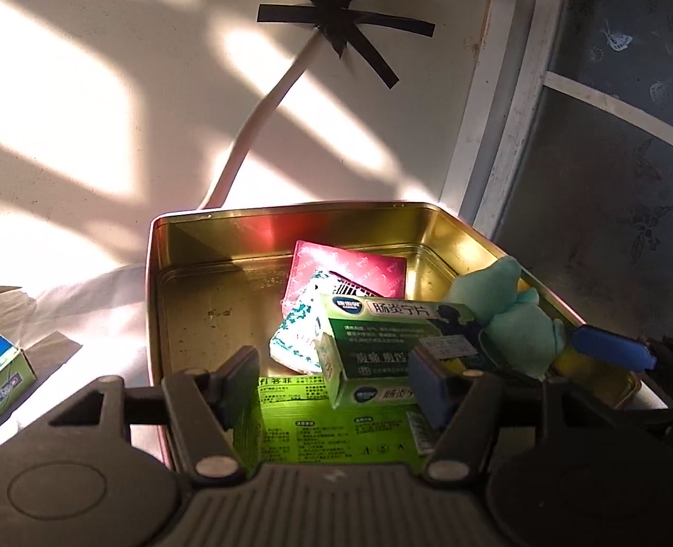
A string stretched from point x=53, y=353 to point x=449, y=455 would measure thirty centimetres.
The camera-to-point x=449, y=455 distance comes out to six centimetres.
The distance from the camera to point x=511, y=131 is fifty-one centimetres.
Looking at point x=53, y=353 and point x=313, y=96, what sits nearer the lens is point x=53, y=353.
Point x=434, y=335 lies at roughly twenty-five centimetres from the camera.
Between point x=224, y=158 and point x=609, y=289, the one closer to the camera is point x=224, y=158.
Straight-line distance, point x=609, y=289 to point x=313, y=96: forty-six centimetres.
